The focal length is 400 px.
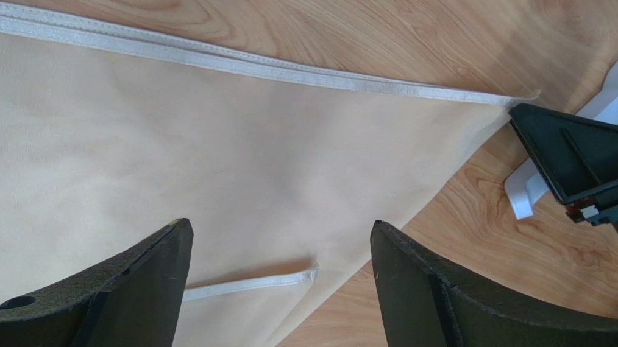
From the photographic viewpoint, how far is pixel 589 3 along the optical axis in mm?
372

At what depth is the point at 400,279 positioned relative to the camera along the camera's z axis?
0.11 m

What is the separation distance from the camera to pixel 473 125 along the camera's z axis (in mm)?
351

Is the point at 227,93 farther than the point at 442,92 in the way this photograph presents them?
No

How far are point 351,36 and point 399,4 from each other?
0.04m

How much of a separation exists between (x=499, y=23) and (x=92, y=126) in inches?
12.45

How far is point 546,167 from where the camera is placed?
0.30 metres

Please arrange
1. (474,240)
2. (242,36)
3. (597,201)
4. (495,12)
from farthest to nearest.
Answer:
(474,240) → (495,12) → (597,201) → (242,36)

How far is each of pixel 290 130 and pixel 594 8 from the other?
314mm

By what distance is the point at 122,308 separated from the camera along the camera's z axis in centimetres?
8.2

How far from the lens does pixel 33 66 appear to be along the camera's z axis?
0.658 ft

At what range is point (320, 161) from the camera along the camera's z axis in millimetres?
294

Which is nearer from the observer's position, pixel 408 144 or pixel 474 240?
pixel 408 144

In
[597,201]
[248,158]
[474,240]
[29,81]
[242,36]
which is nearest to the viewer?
[29,81]

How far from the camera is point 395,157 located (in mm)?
323

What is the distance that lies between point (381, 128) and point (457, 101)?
76mm

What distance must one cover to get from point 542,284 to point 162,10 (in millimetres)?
482

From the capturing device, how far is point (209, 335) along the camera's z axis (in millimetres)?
293

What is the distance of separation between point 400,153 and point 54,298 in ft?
0.93

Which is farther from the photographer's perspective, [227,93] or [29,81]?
[227,93]

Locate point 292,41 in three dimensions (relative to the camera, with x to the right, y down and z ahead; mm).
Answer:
(-11, -87, 261)

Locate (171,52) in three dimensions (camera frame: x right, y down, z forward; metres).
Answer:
(-0.081, -0.071, 0.229)

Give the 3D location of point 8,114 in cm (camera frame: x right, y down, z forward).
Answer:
(-16.1, -3.2, 20.1)
